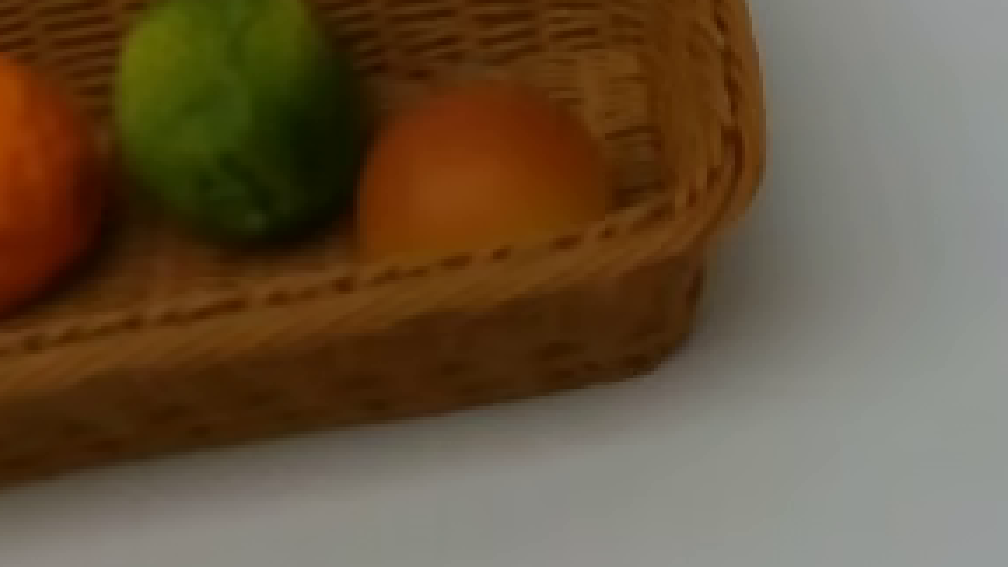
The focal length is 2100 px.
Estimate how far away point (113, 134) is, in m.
0.632
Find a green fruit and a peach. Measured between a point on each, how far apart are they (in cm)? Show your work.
Green fruit: pixel (232, 106), depth ~ 55.2 cm
Peach: pixel (477, 176), depth ~ 52.9 cm
Gap across the image ~ 7.0 cm
Depth gap = 55.2 - 52.9 = 2.3 cm
Distance = sqrt(gap across the image**2 + depth gap**2) = sqrt(7.0**2 + 2.3**2) = 7.4 cm
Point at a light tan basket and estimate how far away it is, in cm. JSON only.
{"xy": [673, 64], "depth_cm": 59.3}
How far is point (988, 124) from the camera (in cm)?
60.5
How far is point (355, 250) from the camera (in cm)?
58.3
